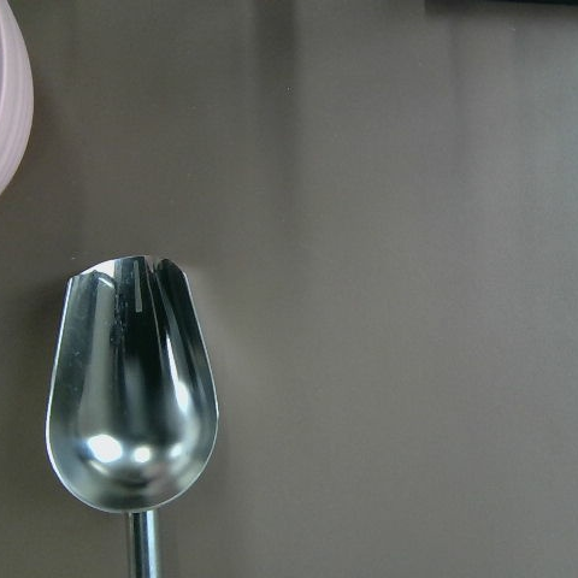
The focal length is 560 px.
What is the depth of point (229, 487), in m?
0.370
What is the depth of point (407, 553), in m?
0.379
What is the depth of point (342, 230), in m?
0.368
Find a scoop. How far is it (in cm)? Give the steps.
Position in the image: (134, 397)
Edges: (120, 512), (153, 258)
Span in pixels = √((153 - 120)² + (512 - 258)²) = 256 px
Real span ≈ 15.3 cm
Depth = focal length · real span / span in pixels = 560 · 15.3 / 256 = 33.5 cm
